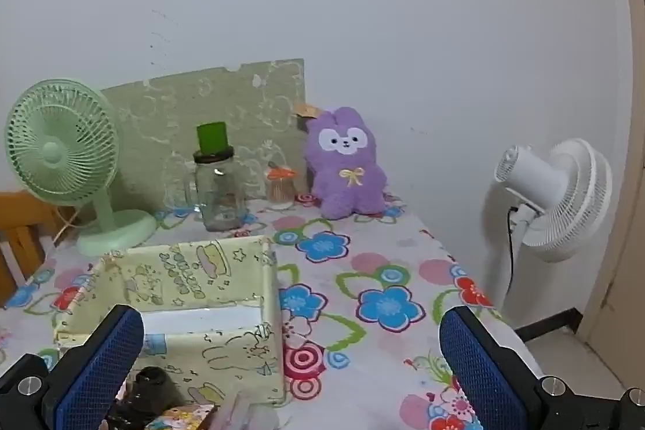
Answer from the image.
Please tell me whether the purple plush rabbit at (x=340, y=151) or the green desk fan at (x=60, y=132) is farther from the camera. I think the purple plush rabbit.
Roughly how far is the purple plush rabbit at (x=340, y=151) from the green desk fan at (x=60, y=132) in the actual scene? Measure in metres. My estimate is 0.479 m.
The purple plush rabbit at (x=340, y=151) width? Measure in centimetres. It measures about 12.0 cm.
